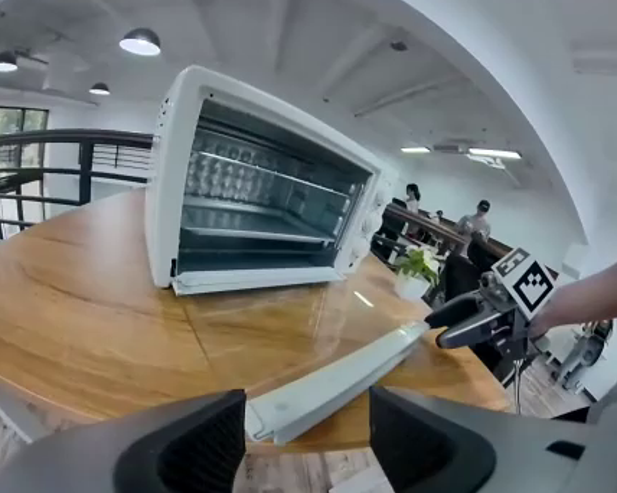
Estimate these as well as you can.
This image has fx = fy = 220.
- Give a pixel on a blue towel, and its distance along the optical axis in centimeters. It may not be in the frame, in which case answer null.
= null
